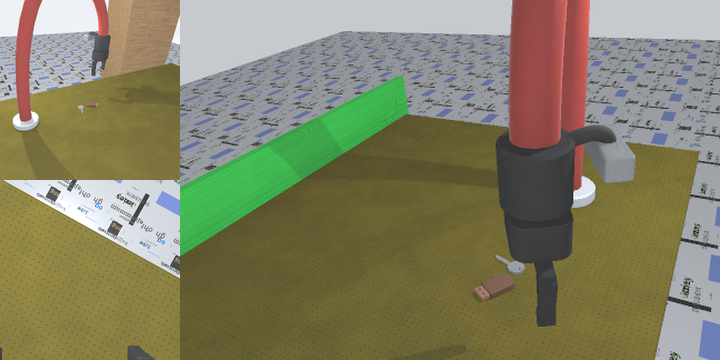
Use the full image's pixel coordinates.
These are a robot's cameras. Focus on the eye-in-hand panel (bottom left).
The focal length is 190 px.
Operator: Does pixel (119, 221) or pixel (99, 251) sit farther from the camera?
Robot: pixel (119, 221)
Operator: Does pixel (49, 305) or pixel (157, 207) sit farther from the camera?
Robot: pixel (157, 207)
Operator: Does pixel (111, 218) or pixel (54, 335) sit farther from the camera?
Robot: pixel (111, 218)
